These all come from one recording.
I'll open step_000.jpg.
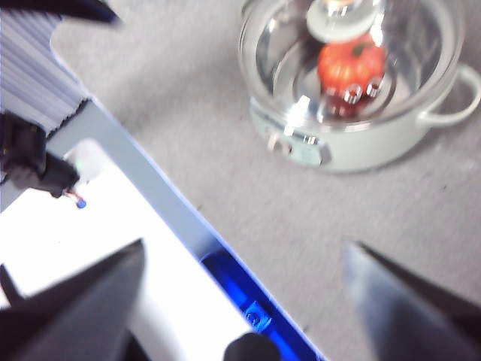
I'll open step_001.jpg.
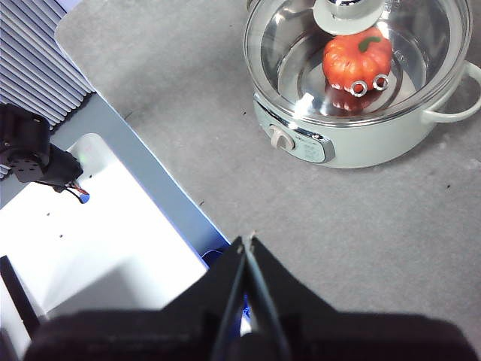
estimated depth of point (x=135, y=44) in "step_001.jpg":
25.4 inches.
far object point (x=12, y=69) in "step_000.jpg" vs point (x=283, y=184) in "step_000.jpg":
Point (x=12, y=69) in "step_000.jpg".
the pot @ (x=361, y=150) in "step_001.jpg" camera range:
15.1 inches.
